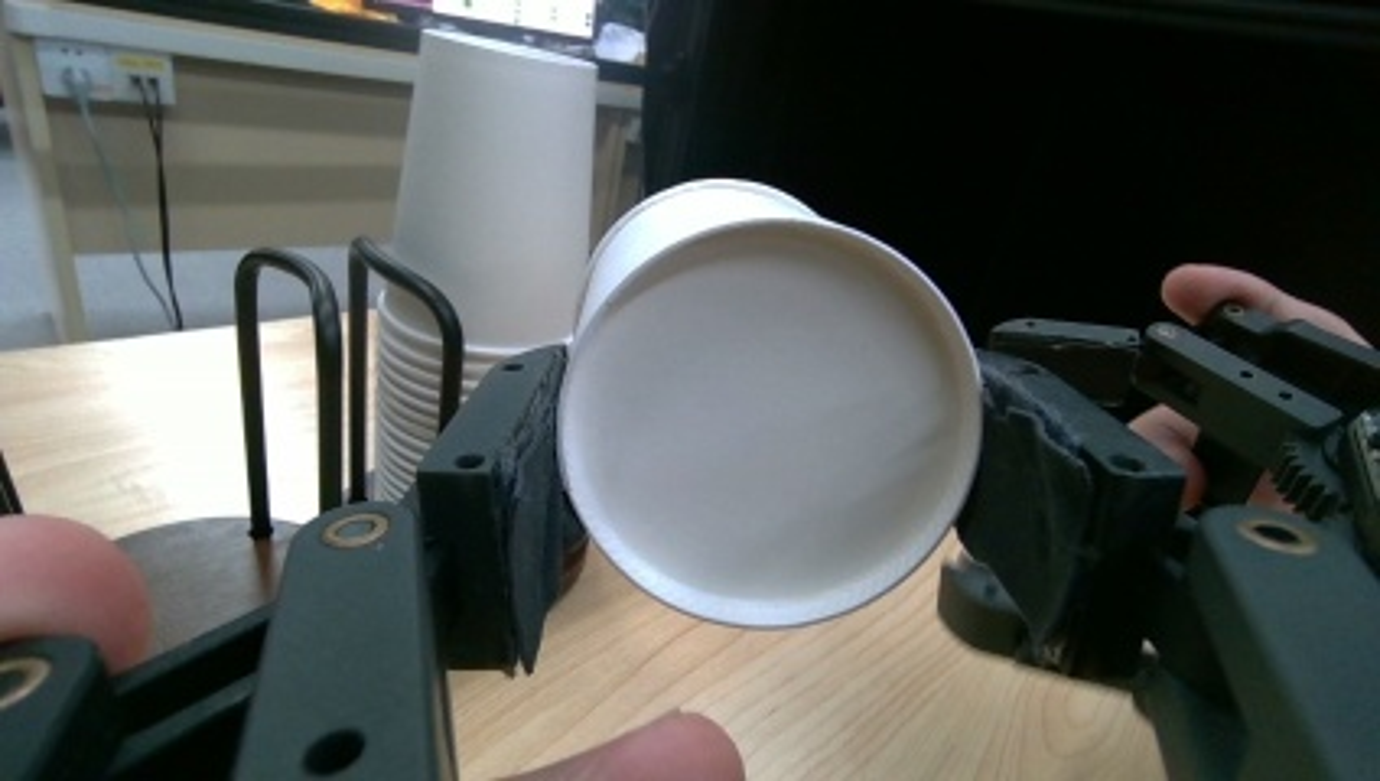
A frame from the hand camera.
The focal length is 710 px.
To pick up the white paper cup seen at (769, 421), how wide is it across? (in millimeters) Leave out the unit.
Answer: 56
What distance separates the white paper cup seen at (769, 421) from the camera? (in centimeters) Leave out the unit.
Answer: 9.5
